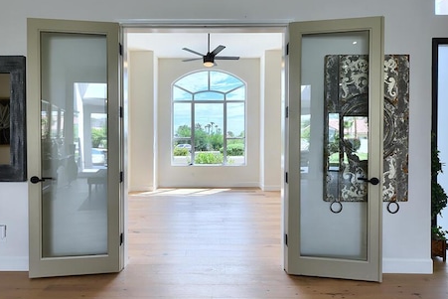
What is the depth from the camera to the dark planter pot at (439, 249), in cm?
337.5
